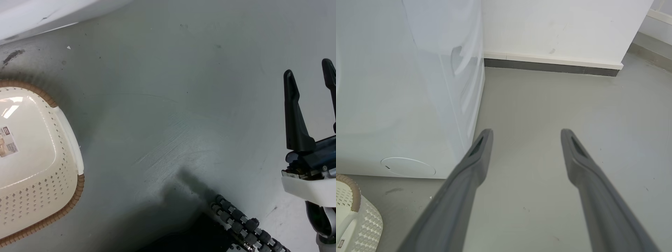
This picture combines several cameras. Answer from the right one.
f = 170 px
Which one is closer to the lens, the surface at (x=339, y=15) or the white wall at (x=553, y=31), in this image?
the surface at (x=339, y=15)
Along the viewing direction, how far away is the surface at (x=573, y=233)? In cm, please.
about 40.1 cm
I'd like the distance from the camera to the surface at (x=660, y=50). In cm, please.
about 97.8 cm
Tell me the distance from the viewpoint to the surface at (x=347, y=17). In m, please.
about 0.175 m
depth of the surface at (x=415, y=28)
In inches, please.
about 7.7 in
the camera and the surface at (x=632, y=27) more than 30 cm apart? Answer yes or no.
yes
